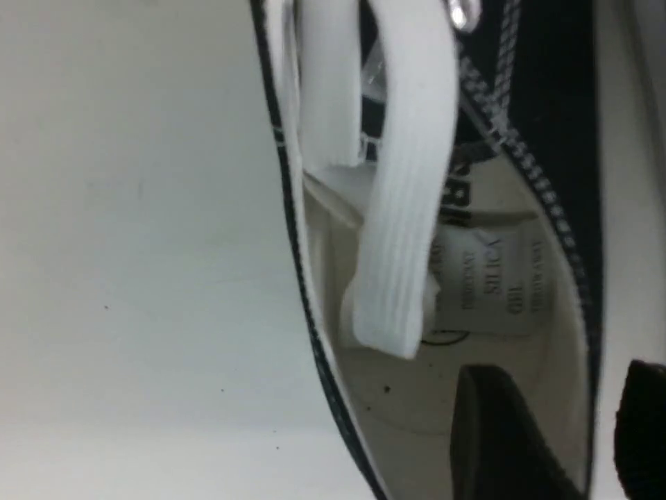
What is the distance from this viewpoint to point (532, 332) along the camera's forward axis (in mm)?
171

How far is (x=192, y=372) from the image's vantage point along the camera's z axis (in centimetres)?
19.4

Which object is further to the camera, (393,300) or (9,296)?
(9,296)

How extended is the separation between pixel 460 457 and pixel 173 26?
146mm

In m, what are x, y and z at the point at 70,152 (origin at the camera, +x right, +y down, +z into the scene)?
(-0.079, -0.029, 0.188)

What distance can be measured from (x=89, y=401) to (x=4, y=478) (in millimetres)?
38

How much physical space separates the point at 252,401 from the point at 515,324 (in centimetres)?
8.3

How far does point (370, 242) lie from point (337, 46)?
0.036 meters

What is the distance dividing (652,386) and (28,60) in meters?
0.183

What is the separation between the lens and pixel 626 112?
18.6 cm

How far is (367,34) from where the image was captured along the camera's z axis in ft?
0.372

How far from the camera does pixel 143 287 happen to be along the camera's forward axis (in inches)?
7.55

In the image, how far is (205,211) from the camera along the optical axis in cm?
19.0

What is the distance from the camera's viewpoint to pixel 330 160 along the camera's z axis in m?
0.125

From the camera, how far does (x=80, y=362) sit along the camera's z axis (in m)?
0.194

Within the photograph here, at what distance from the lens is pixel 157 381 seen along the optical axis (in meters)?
0.194

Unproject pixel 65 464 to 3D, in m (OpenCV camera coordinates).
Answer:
(-0.085, 0.068, 0.197)

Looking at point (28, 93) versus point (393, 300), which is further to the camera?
point (28, 93)

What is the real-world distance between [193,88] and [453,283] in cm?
9.5

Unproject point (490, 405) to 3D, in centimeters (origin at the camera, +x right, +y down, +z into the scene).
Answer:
(2.5, 2.5, 10.0)

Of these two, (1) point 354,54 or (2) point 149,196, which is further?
(2) point 149,196
